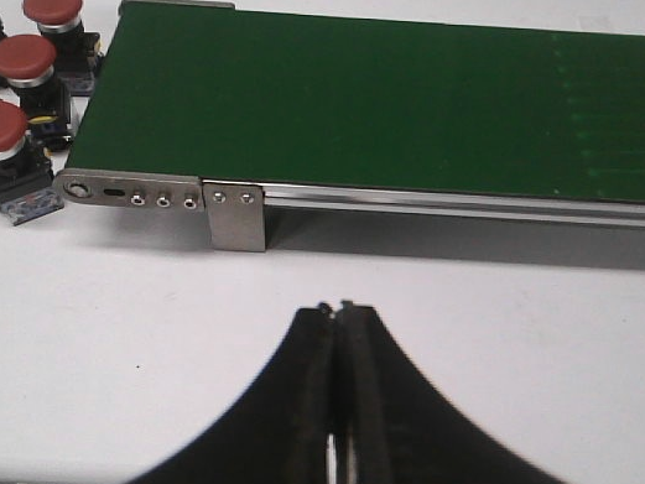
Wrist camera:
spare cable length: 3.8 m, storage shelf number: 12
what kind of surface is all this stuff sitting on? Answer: It's sitting on a plain white tabletop.
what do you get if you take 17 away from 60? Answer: 60 minus 17 is 43.
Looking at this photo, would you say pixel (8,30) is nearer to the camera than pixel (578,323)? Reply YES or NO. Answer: NO
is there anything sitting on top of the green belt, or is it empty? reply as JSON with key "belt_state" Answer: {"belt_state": "empty"}
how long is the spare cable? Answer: 3.8 m
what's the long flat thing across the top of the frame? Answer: a small conveyor with a green belt
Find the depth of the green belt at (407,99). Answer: around 37.6 cm
